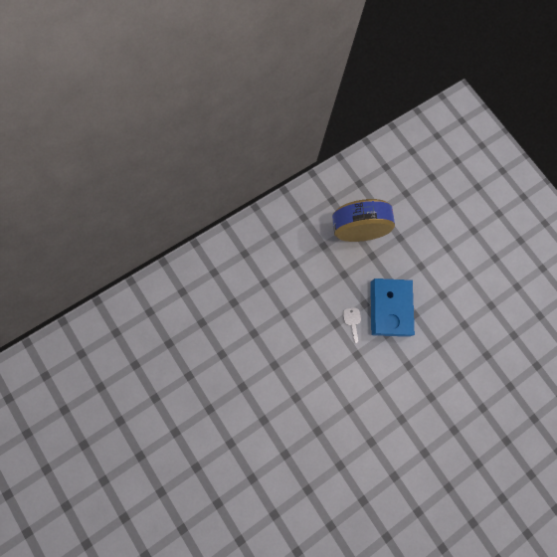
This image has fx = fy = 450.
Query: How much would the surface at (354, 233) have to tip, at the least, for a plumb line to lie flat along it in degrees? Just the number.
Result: 0
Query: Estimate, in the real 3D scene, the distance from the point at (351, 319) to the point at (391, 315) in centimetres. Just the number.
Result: 5.6
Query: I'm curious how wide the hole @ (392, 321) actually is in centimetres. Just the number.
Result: 2.1
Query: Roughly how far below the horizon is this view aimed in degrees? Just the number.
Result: 76
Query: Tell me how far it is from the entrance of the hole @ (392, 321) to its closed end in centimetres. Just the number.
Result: 0.5
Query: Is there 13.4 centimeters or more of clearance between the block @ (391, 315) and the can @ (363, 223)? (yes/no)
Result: No.
